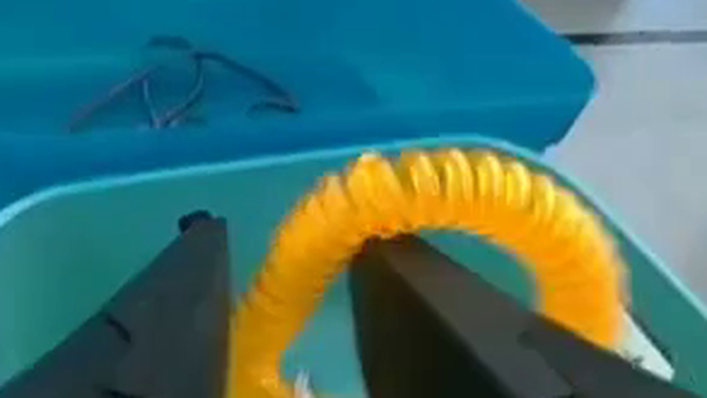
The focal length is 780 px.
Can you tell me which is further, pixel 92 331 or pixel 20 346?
pixel 20 346

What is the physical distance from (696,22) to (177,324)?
3205mm

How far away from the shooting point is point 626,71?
8.446ft

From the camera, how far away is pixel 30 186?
0.158m

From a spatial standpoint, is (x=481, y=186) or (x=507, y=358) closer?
(x=507, y=358)

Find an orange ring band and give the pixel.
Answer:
(445, 186)

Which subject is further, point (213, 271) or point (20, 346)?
point (20, 346)

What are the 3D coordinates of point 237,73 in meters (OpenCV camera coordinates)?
(-0.046, -0.049, 0.301)

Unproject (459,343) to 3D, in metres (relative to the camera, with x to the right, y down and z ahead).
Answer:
(0.009, 0.013, 0.073)

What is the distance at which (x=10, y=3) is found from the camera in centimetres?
24.0

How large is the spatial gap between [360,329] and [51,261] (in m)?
0.086

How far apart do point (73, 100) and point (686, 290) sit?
7.59 inches

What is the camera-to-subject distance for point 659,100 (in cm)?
250.0

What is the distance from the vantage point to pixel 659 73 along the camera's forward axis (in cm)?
261.8

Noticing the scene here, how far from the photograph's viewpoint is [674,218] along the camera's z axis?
2.079 m

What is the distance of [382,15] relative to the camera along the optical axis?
31.3 centimetres

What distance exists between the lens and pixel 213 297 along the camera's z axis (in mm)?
80

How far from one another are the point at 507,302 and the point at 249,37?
23.6cm
